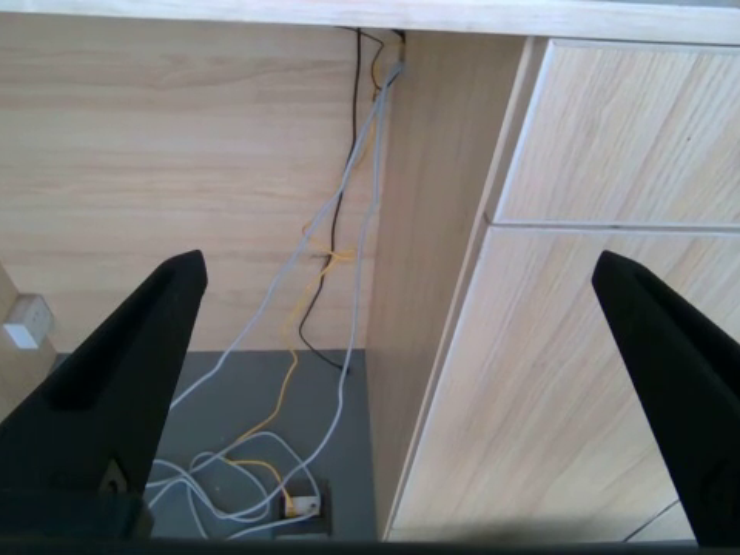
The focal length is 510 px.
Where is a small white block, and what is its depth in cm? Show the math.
Location: (30, 321)
Opposite edges: (18, 345), (41, 298)
Apparent size = √((41 - 18)² + (345 - 298)²) = 52 px
Real size ≈ 10.9 cm
Depth = focal length · real size / apparent size = 510 · 10.9 / 52 = 106.9 cm
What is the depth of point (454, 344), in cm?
47.6
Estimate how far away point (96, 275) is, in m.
1.08
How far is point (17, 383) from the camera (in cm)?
110.3
